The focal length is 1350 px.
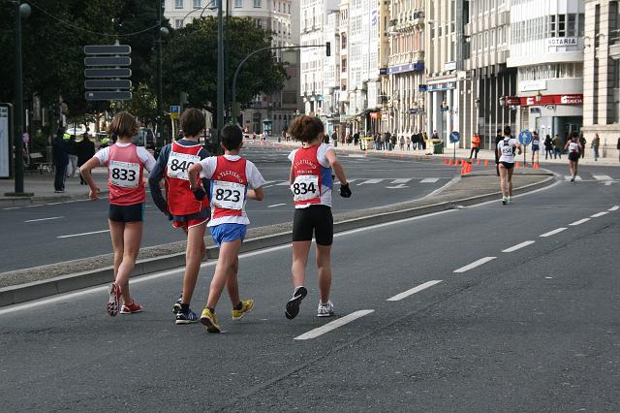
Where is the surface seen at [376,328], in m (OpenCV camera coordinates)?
(0.50, 0.92, 10.27)

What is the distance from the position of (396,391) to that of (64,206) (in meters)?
24.8

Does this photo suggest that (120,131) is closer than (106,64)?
Yes

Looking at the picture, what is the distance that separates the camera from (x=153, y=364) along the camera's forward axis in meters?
8.73

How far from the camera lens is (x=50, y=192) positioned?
36219 millimetres

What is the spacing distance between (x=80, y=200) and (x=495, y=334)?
25.8 metres

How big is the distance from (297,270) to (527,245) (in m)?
7.86

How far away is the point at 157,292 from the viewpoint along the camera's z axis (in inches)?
508

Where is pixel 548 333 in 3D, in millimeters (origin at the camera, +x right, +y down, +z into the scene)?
(1750, 934, 9922)

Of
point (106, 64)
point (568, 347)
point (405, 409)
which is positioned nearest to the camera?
point (405, 409)

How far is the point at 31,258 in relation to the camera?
1709 cm

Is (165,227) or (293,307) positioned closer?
(293,307)

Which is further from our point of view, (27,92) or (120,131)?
(27,92)

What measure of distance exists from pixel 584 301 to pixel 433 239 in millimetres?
7451

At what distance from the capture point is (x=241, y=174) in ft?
34.2

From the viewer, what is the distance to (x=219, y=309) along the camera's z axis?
11.6 metres

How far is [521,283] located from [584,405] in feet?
20.3

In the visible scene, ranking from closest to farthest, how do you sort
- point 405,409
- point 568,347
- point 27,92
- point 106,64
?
1. point 405,409
2. point 568,347
3. point 106,64
4. point 27,92

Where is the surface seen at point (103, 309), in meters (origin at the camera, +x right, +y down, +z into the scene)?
(-1.78, 0.89, 11.68)

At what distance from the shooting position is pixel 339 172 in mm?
10812

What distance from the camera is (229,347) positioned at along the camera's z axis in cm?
941

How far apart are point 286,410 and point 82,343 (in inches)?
116

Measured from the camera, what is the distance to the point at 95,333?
33.5ft
